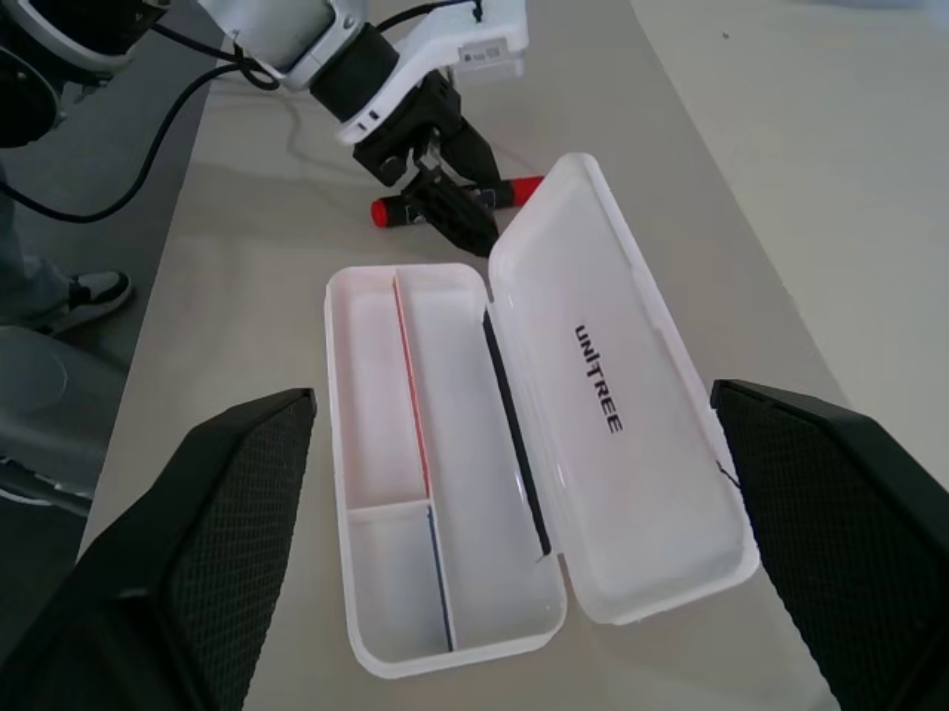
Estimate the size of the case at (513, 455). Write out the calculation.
Real size ≈ 18.9 cm
Opposite edges: (459, 265), (561, 623)
Size in pixels = √((561 − 459)² + (623 − 265)²) = 372 px
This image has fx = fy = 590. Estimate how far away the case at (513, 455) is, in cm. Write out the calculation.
Distance = focal length × real size ÷ size in pixels = 590 × 18.9 ÷ 372 = 30.0 cm
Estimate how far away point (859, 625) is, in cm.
6.6
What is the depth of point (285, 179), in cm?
36.7
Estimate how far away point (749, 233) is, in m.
0.406
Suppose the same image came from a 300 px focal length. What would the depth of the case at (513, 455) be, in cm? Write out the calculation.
Distance = focal length × real size ÷ size in pixels = 300 × 18.9 ÷ 372 = 15.2 cm
